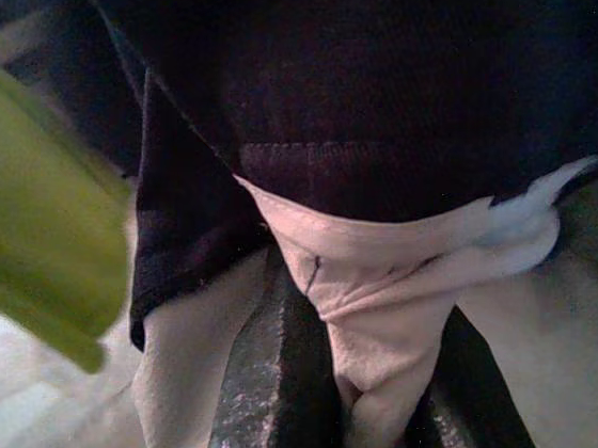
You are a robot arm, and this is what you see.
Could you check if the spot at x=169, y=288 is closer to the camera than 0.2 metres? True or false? True.
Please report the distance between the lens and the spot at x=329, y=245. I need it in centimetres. 5.6 centimetres.
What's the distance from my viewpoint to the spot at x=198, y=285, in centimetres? 9.1 centimetres.
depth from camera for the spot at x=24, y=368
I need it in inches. 35.8 inches.
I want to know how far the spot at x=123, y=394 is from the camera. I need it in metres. 0.829 metres.
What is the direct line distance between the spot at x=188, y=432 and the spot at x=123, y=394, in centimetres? 85.4 centimetres.
